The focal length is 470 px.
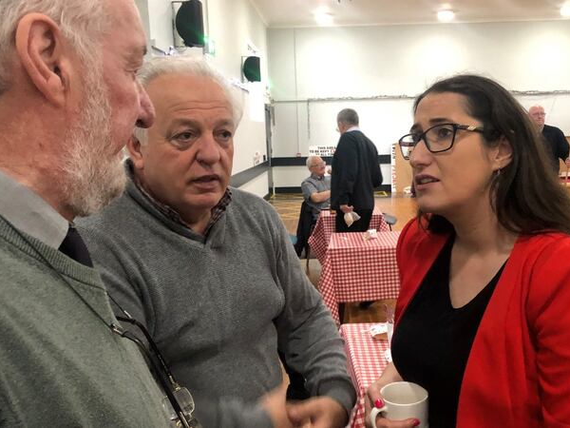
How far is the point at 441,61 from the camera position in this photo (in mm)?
11233

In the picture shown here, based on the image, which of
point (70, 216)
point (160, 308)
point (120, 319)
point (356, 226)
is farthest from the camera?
point (356, 226)

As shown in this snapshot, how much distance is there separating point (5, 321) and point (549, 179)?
4.37ft

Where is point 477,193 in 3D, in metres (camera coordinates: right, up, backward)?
(0.56, 0.06, -1.33)

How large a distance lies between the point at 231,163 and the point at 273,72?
11017 millimetres

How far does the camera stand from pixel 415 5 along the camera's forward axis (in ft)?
31.2

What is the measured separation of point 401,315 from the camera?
149 cm

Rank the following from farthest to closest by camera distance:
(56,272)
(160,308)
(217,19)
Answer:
(217,19) > (160,308) > (56,272)

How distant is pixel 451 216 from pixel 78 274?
3.58 feet

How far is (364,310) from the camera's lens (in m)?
4.59

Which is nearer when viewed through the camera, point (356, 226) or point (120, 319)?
point (120, 319)

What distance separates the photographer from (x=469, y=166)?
132cm

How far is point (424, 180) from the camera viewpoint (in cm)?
139

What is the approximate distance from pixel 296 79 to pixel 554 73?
6.29 meters

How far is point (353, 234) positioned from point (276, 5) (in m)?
6.99

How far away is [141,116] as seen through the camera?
0.83 m

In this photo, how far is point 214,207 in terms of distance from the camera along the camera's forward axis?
4.05 ft

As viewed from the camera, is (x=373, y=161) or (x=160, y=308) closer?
(x=160, y=308)

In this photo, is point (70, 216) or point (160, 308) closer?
point (70, 216)

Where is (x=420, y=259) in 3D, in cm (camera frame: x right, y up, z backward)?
(46, -15, -154)

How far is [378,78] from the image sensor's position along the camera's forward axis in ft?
37.8

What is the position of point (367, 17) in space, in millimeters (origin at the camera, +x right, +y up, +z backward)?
(1896, 4512, -10614)

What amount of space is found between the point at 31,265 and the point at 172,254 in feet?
1.93
